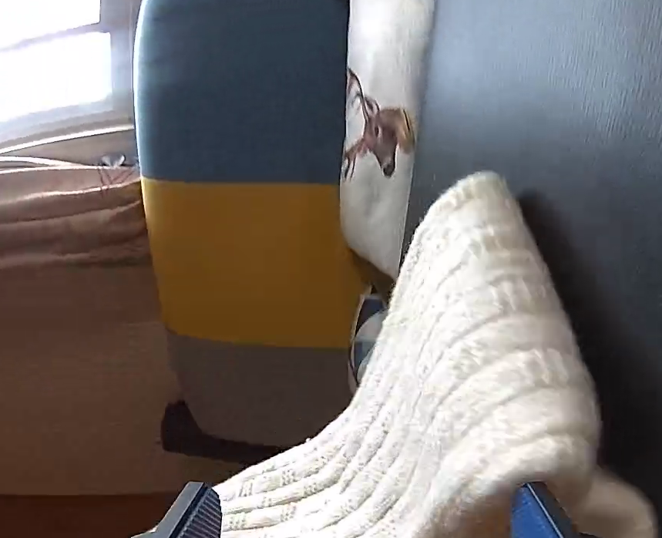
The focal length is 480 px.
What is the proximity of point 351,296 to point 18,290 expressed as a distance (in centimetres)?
97.2

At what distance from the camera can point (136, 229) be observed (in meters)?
1.063

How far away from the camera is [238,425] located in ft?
4.011

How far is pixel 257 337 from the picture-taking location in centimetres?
104.9

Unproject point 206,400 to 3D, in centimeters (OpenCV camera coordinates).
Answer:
(-33.5, 34.1, 120.2)

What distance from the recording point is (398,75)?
57.3cm

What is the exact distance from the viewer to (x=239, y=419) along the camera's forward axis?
1.208 meters

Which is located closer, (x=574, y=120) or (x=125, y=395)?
(x=574, y=120)

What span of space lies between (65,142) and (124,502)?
4.496ft

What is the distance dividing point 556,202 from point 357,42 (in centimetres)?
57.5

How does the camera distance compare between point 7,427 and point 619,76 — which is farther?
point 7,427

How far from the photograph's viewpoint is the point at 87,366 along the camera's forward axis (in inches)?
52.08

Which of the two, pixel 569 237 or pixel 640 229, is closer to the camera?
pixel 640 229

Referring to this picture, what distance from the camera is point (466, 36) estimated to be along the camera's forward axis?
0.752 ft

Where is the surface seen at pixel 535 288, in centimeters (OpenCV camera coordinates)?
(7.0, 0.5, 15.3)

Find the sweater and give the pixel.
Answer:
(452,403)

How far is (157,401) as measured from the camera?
1.425m

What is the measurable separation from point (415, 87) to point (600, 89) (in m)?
0.460
